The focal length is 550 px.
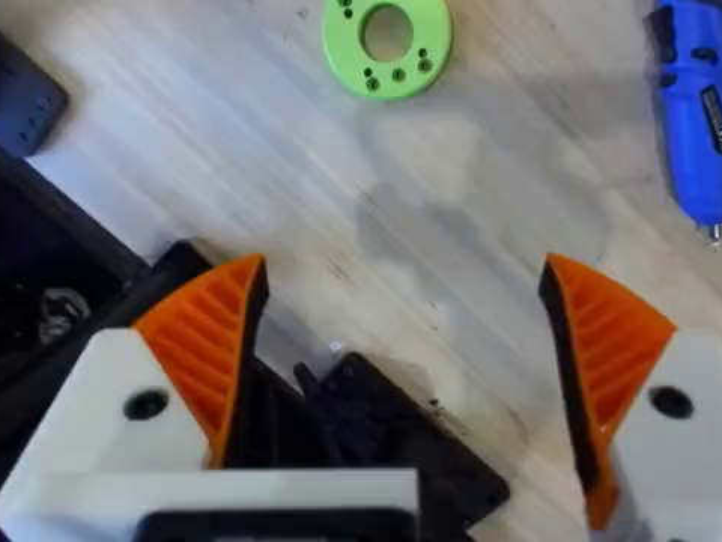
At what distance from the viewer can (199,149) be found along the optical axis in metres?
0.441

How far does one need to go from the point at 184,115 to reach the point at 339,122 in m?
0.122

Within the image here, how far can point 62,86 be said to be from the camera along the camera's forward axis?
44.2cm

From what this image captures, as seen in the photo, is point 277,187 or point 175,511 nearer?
point 175,511

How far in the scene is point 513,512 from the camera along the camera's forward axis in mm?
505

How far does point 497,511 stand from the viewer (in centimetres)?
50.6

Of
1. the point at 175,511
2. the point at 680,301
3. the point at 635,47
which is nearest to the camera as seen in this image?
the point at 175,511

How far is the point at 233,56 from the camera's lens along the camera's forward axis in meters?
0.414

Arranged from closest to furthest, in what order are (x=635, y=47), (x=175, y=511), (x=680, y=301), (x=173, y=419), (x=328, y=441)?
1. (x=175, y=511)
2. (x=173, y=419)
3. (x=635, y=47)
4. (x=680, y=301)
5. (x=328, y=441)

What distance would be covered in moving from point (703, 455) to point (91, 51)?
47.0 cm

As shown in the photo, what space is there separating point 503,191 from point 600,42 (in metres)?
0.123

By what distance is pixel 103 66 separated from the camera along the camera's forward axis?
0.432 metres

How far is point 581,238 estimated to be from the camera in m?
0.417

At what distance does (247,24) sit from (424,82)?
139mm

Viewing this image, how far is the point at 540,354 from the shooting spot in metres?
0.452

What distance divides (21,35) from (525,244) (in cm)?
41.9

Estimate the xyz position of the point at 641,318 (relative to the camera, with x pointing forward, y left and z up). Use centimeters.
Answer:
(14.3, -7.5, -1.3)

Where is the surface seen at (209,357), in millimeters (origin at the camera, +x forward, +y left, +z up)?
(145, 39, -22)

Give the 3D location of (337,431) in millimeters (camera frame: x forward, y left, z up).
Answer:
(487, 20, -141)

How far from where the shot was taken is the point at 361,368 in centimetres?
46.9

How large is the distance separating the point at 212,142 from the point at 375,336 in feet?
0.672

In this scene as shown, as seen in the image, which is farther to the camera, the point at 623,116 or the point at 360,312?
the point at 360,312

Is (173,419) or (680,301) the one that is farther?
(680,301)
